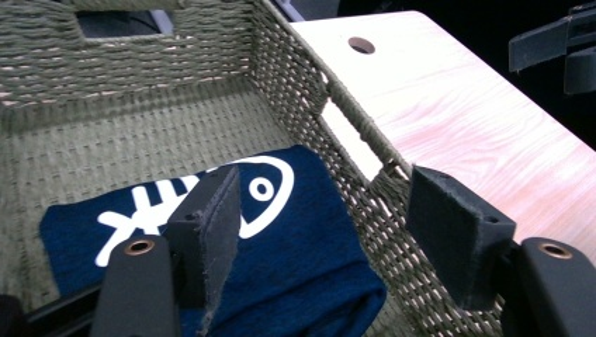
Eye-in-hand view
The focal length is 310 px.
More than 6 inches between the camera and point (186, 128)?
Yes.
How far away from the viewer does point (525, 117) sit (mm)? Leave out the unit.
518
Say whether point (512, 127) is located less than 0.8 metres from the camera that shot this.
Yes.
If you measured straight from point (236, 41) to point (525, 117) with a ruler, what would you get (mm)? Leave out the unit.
492
